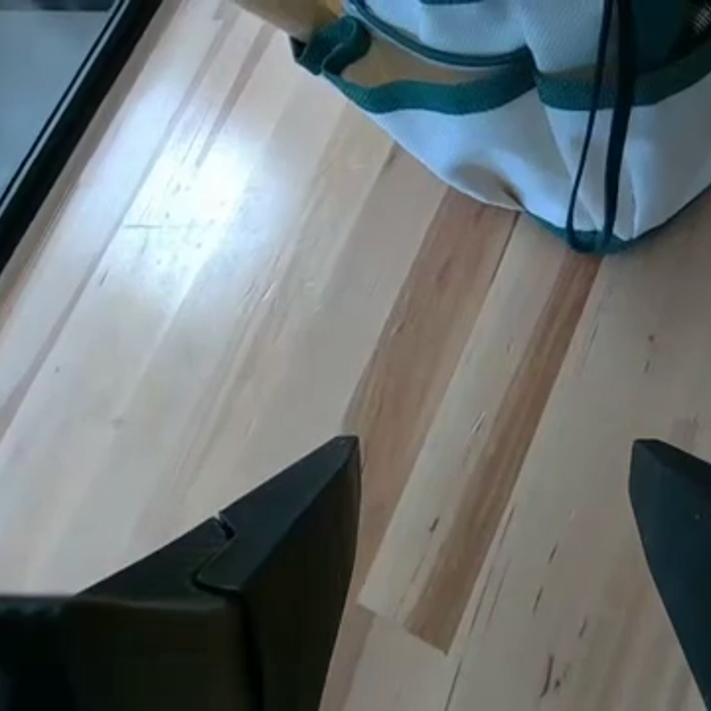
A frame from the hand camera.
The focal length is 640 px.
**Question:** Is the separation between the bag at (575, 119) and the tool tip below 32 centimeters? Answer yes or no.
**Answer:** yes

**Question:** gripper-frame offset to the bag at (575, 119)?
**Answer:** right: 3.3 centimeters, then up: 5.8 centimeters, then forward: 11.1 centimeters

